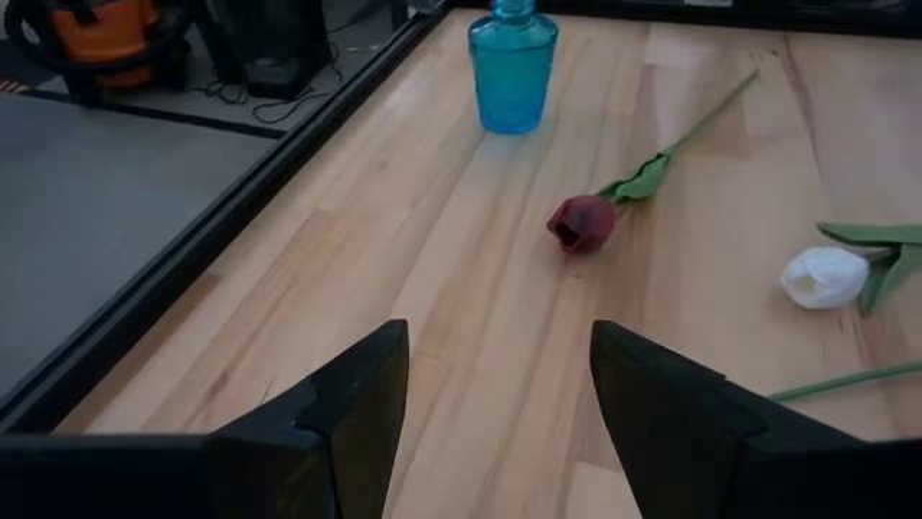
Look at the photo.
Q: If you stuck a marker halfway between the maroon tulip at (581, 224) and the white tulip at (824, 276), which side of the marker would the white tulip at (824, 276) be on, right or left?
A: right
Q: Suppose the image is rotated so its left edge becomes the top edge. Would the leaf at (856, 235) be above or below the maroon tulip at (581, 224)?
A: below
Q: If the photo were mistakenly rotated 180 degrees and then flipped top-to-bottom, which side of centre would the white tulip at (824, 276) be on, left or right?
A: left
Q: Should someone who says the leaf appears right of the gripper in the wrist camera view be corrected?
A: no
